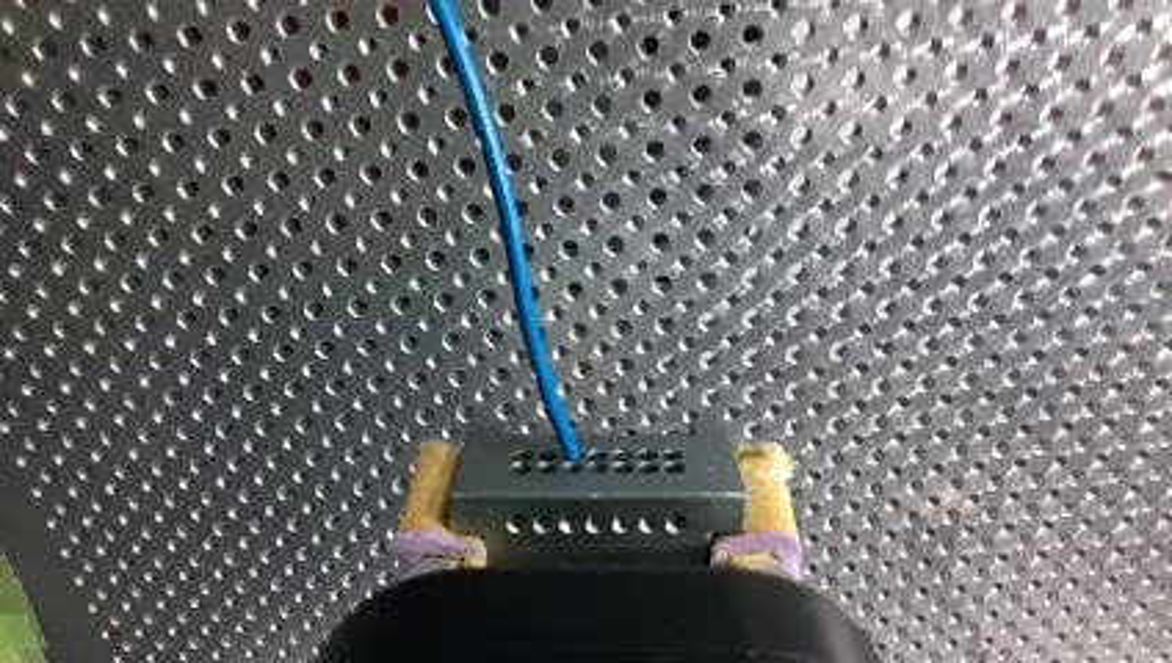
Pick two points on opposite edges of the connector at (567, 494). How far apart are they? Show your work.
Real size ~ 4.1 cm
Opposite edges: (443, 494), (744, 494)
Size in pixels = 744 - 443 = 301 px
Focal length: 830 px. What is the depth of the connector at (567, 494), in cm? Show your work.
Depth = focal length * real size / size in pixels = 830 * 4.1 / 301 = 11.3 cm
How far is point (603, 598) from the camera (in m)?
0.084
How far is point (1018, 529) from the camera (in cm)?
43.2
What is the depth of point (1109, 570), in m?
0.444
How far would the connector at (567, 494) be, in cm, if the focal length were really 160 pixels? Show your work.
Depth = focal length * real size / size in pixels = 160 * 4.1 / 301 = 2.2 cm
